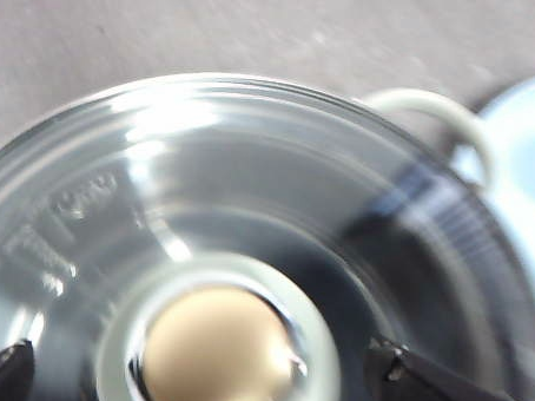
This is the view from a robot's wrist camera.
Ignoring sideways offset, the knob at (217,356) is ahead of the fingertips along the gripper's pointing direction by 1.1 cm.
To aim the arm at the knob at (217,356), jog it 0.4 cm to the right and 0.7 cm down.
